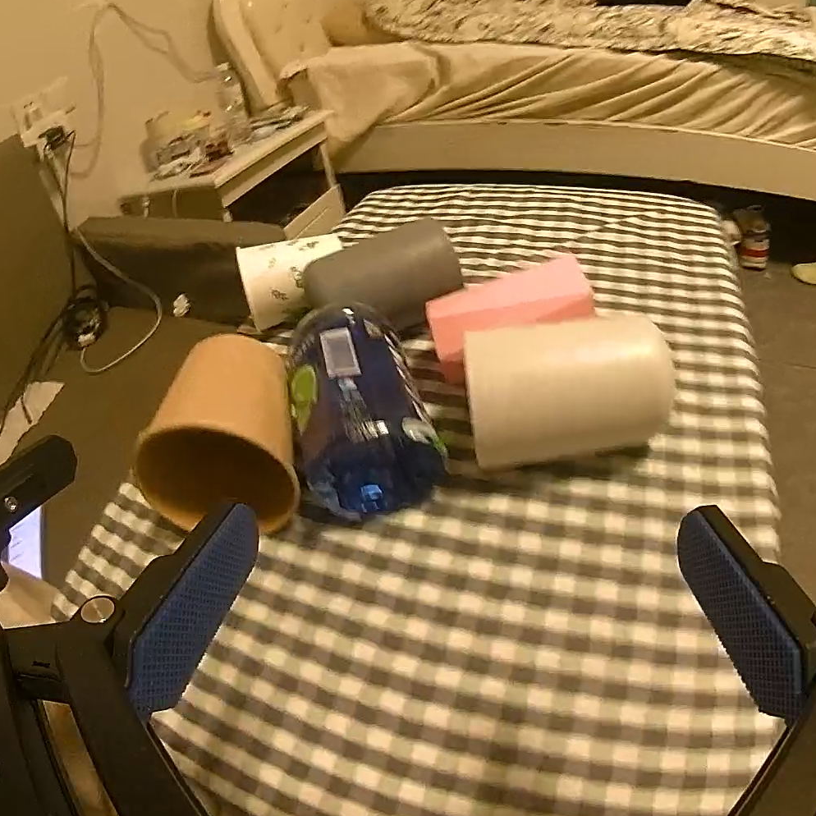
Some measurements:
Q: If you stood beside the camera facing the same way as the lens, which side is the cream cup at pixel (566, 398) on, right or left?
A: right
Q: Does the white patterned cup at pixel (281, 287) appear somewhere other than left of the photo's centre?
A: no
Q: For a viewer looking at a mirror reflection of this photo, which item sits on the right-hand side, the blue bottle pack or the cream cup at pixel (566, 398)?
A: the blue bottle pack
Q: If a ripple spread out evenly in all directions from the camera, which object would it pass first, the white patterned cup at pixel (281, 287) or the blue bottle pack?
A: the blue bottle pack
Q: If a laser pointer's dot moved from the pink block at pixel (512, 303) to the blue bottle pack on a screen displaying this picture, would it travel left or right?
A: left
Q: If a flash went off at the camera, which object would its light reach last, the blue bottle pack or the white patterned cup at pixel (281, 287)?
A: the white patterned cup
